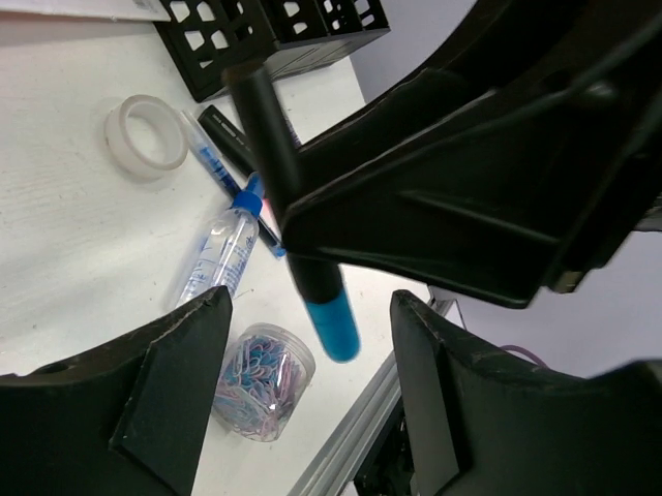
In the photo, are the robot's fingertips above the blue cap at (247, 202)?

No.

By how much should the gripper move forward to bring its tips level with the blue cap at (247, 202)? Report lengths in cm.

Around 14.1 cm to go.

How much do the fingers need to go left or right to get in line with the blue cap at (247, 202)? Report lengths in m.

Should be 0.053 m left.

